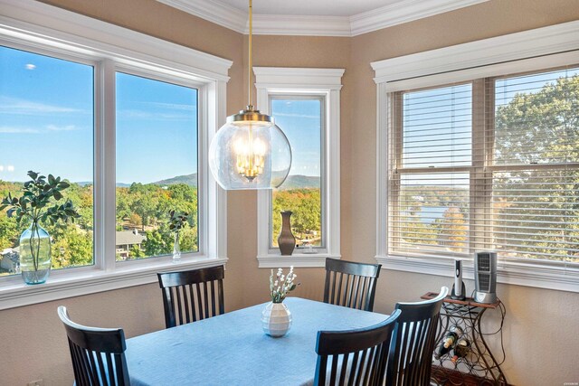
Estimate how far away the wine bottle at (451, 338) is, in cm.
297.5
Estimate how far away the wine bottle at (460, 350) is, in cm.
296.3
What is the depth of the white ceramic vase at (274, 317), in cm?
211.9
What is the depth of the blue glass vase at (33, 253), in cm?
244.5
